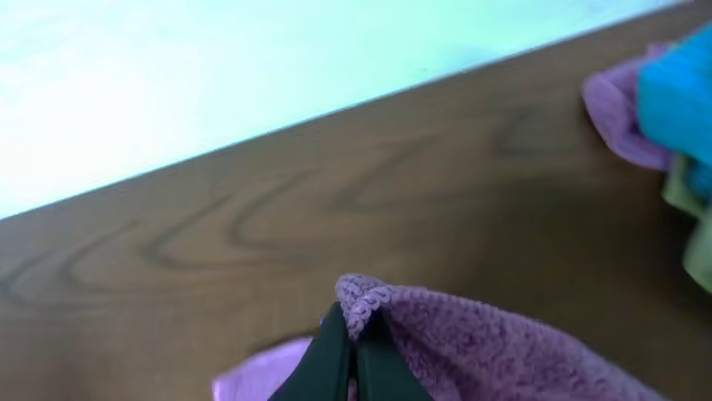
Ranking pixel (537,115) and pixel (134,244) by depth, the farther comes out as pixel (134,244).
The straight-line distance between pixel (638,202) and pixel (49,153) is 56.1 cm.
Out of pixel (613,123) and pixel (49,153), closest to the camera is pixel (613,123).
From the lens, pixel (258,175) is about 35.2 cm away.
